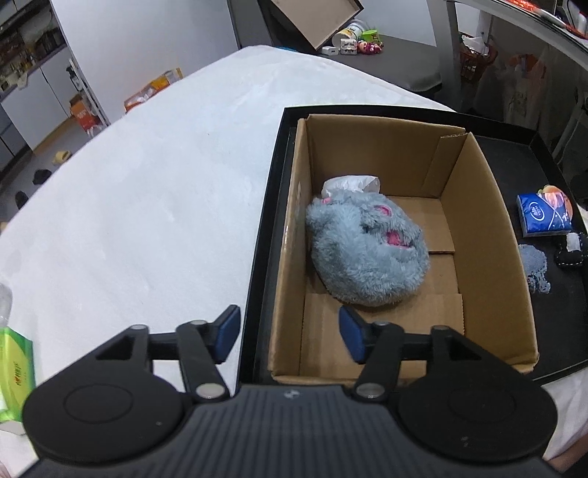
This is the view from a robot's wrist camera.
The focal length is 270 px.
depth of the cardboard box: 7.6 in
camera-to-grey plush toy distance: 7.0 in
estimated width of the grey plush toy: 3.5 in
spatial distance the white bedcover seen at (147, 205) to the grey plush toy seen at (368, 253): 11.7 in
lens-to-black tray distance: 10.2 in
